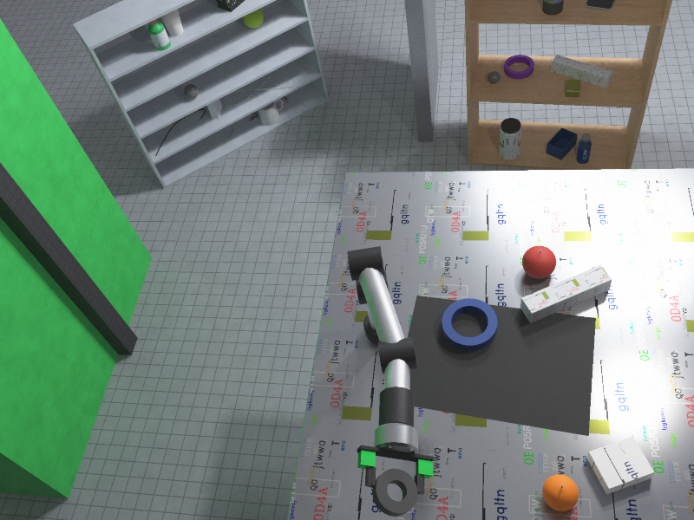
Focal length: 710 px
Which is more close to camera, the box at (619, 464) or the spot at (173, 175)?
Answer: the box at (619, 464)
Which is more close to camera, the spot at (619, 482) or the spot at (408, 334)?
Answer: the spot at (619, 482)
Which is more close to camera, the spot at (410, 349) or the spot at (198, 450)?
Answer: the spot at (410, 349)
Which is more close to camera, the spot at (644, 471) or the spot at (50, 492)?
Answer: the spot at (644, 471)
